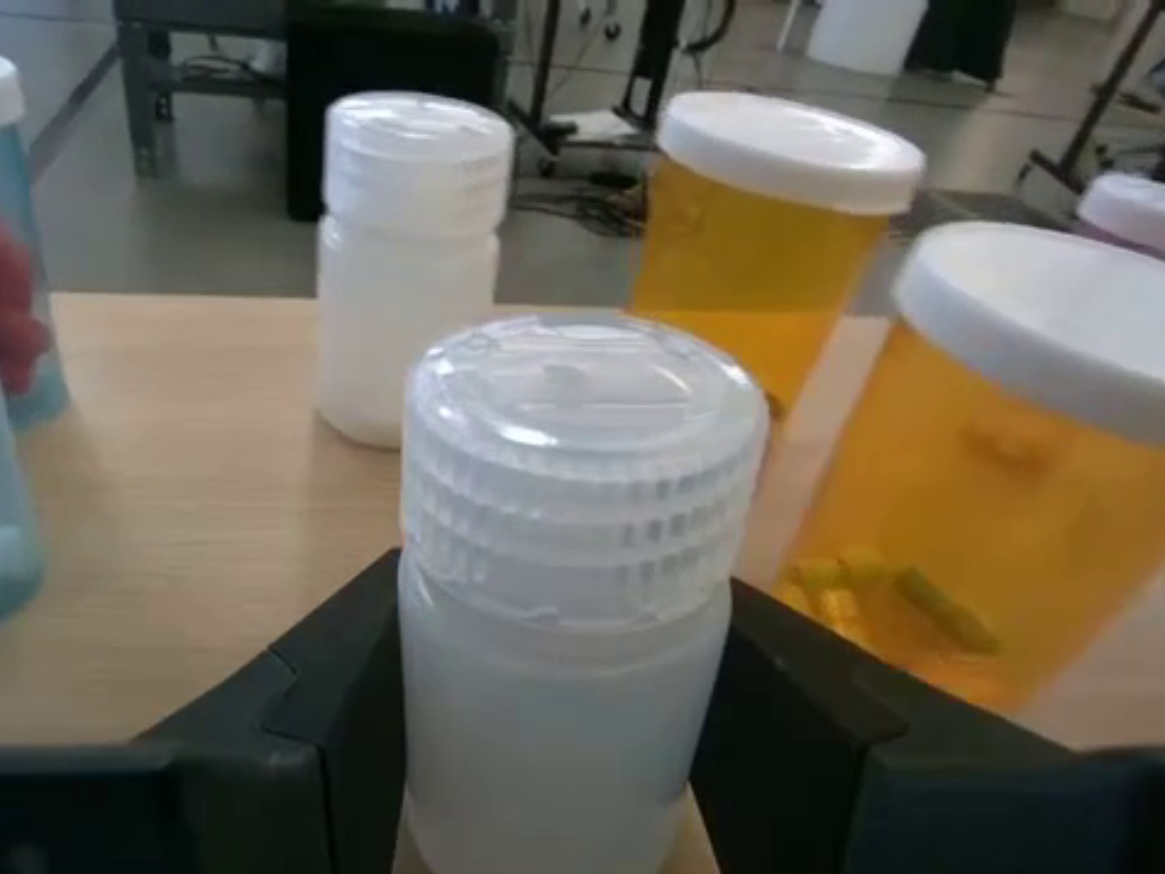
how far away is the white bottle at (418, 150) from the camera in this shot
12.9 cm
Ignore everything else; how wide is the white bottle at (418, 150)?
3.2 cm
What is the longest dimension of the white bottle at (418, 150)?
6.5 cm
